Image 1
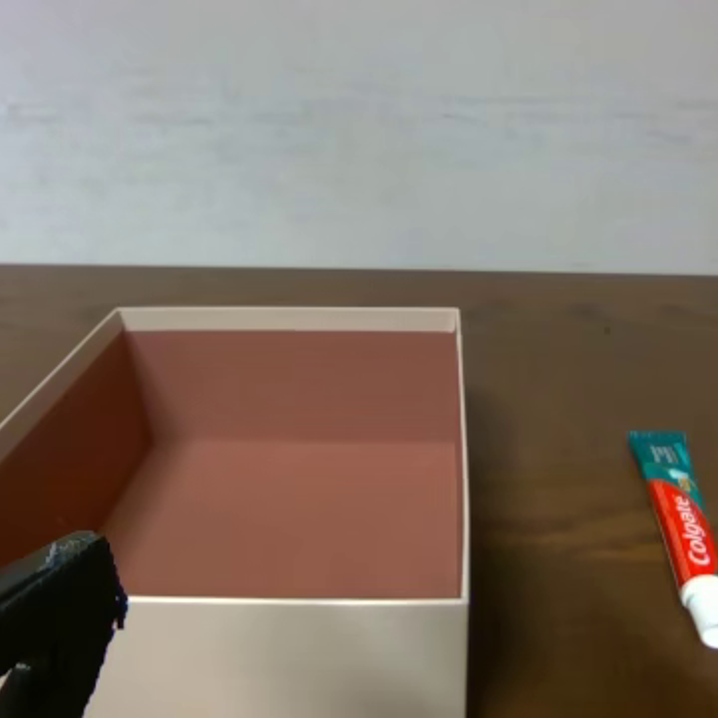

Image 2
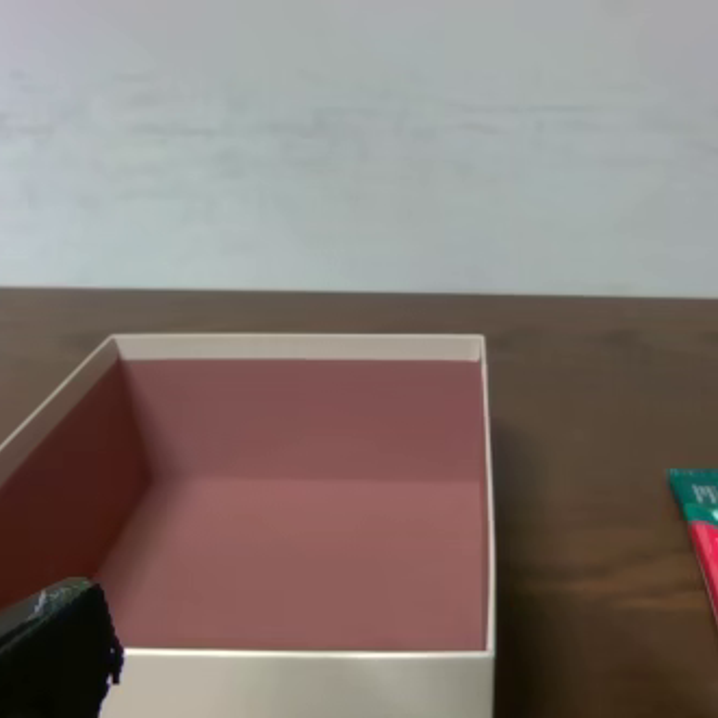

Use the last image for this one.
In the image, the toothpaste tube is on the right.
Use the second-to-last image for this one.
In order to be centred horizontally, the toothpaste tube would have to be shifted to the left.
